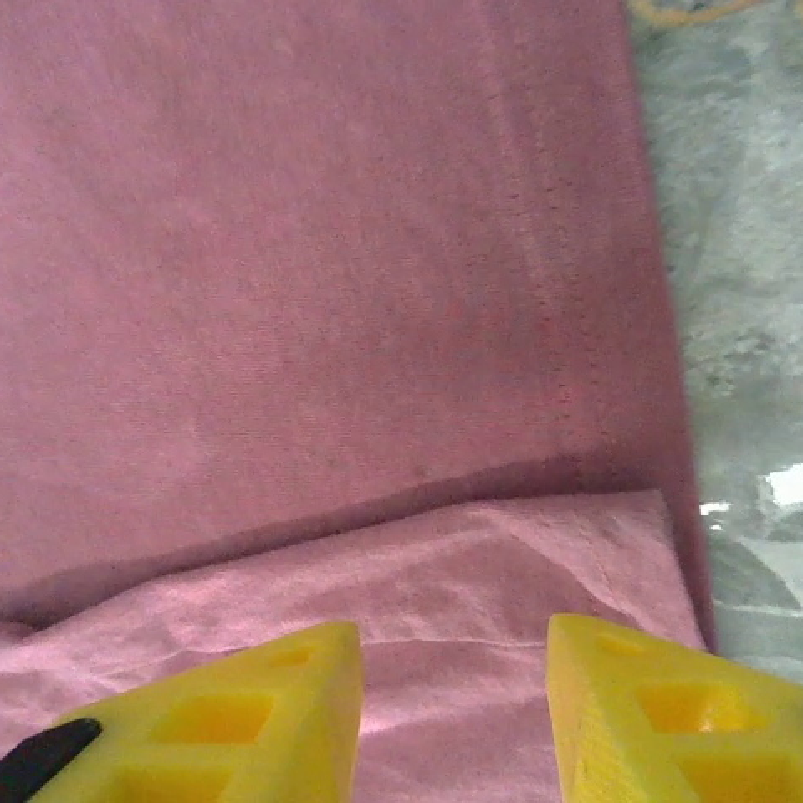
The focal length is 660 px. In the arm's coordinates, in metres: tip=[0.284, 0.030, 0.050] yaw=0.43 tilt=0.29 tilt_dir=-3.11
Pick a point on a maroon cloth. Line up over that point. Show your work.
Maroon cloth: at (271, 271)
Spot straight below the gripper: (500, 532)
Error right in the picture ≈ -0.045 m
Error up in the picture ≈ 0.048 m
Picture right, in the arm's axes = (cos(yaw), sin(yaw)) = (cos(0.43), sin(0.43)) = (0.909, 0.417)
Picture up, in the arm's axes = (-sin(yaw), cos(yaw)) = (-0.417, 0.909)
Move = error right · picture right + error up · picture up = -0.045 · (0.909, 0.417) + 0.048 · (-0.417, 0.909) = (-0.061, 0.025) m
Goal = tip + move = (0.284, 0.030) + (-0.061, 0.025) = (0.223, 0.055) m
Length of the move = √((-0.061)² + 0.025²) = 0.066 m
Lined up before the move (within 0.02 m)? 0.066 ≥ 0.02, so no
